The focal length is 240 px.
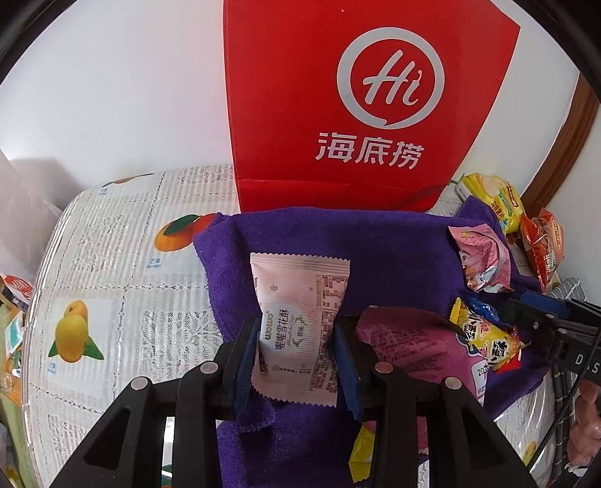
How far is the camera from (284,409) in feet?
0.445

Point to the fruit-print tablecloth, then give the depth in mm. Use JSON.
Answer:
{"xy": [116, 265], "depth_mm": 187}

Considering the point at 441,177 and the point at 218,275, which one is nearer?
the point at 218,275

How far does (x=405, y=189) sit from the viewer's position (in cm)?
21.8

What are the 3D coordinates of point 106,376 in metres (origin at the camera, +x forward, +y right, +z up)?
(0.125, -0.162, -0.107)

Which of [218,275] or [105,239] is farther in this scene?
[105,239]

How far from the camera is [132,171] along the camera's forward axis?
26.7 cm

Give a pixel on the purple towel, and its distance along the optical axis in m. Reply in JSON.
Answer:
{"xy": [375, 257], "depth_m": 0.217}

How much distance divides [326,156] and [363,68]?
0.079 metres

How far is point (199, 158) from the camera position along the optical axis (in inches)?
11.04

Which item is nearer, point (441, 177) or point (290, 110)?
point (290, 110)

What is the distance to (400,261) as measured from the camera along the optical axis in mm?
220

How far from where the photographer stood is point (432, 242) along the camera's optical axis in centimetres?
23.0

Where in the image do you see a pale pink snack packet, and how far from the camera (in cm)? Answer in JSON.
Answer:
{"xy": [298, 326], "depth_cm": 10.4}

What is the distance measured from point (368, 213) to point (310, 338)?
0.468 ft

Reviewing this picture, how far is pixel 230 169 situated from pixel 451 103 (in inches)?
10.22

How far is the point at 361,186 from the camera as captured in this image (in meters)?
0.211

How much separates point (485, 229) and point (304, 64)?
0.852 feet

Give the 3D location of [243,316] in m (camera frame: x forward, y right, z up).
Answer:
(0.145, -0.037, -0.046)

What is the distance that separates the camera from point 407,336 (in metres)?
0.101
